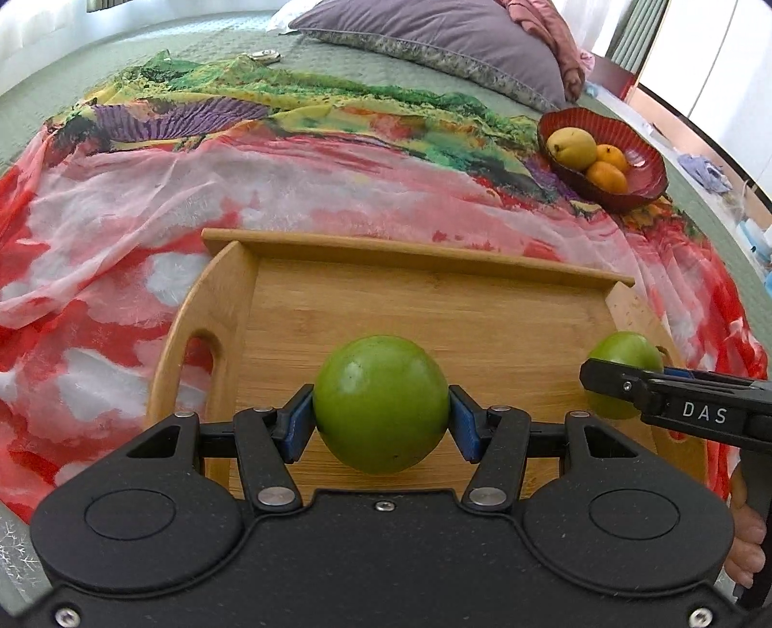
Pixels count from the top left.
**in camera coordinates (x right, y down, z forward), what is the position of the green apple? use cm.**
(-0.1, 2.8, 11.6)

